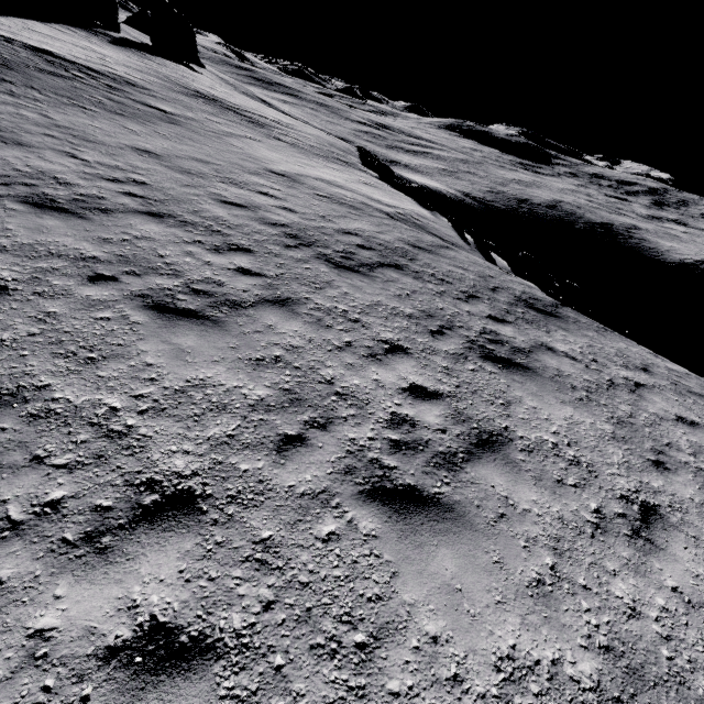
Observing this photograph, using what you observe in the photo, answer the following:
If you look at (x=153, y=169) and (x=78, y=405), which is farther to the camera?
(x=153, y=169)

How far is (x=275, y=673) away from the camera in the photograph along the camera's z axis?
8.02ft

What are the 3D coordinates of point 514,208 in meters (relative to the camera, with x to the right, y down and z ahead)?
(36.04, -31.89, 78.19)

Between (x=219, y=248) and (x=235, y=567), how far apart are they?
20.6 feet

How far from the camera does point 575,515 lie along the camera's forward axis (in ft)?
14.1

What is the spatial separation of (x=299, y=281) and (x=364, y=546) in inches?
207

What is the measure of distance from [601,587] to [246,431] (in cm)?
406

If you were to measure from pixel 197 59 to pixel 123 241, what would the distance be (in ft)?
205

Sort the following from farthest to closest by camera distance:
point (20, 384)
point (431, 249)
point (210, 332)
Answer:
1. point (431, 249)
2. point (210, 332)
3. point (20, 384)

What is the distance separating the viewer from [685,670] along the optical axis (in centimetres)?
321

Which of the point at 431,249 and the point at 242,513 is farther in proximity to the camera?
the point at 431,249

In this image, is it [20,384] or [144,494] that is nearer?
[144,494]

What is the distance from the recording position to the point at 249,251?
7.68 m

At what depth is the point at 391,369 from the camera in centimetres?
567

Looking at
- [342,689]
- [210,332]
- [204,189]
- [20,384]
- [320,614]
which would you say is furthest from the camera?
[204,189]

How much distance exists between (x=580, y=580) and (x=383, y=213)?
12.9 meters

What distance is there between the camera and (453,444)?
15.4 feet

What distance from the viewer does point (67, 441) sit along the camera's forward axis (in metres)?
3.32

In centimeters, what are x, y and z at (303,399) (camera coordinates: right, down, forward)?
(-64, 62, 459)

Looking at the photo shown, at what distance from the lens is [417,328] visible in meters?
7.00

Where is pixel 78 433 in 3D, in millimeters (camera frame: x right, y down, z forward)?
(-2647, 793, 3408)

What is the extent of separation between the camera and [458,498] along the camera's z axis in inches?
158

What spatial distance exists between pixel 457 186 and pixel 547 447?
84.8 m
